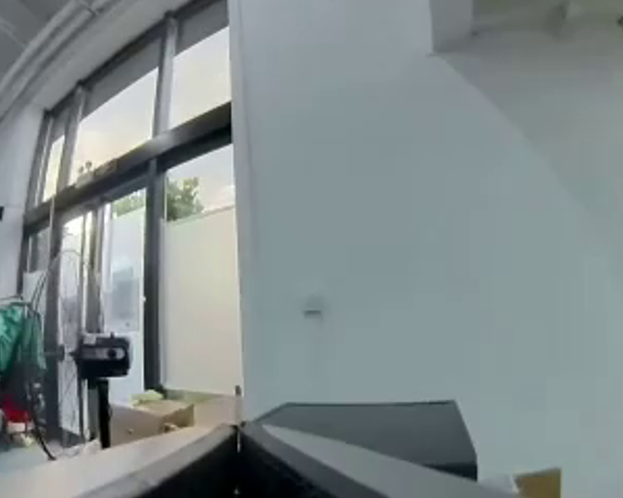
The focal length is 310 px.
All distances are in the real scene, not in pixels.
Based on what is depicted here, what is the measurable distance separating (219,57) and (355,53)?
1435 mm

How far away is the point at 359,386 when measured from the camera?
1.308 m

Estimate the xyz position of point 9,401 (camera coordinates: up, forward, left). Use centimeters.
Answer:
(-143.1, 191.2, 279.6)

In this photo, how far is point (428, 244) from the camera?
1.352m

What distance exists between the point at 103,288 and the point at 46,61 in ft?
10.918

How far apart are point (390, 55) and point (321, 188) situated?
2.730ft

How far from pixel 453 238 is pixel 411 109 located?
2.142ft

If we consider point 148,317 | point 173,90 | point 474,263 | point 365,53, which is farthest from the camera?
point 173,90

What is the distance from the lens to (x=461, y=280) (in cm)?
128.2

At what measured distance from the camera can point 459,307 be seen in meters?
1.264

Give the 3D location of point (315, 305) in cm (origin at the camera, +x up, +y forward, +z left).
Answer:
(-25.8, 144.1, -2.3)

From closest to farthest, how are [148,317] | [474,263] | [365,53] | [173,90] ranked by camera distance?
[474,263], [365,53], [148,317], [173,90]

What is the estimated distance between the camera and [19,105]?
323.9 centimetres

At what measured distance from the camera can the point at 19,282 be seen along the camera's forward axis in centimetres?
294.3

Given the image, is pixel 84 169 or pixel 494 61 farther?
pixel 84 169

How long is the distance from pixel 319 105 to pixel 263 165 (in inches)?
17.51

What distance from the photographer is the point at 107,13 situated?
103.43 inches

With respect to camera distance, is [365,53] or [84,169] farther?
[84,169]

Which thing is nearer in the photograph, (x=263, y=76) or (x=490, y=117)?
(x=490, y=117)

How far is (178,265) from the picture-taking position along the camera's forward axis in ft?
7.050

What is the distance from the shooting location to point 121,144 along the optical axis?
8.741 ft

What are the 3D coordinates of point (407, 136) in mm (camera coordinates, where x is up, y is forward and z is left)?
(528, 1471, -460)

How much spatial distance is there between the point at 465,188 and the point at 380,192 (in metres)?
0.373
